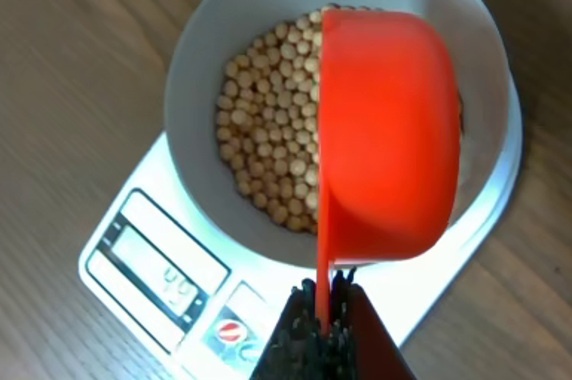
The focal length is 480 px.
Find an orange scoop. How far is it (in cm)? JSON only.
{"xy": [388, 113], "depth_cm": 9.4}
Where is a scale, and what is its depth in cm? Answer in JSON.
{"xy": [193, 291], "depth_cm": 23.4}
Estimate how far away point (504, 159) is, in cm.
19.3
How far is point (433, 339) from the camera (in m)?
0.23
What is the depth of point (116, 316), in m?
0.26
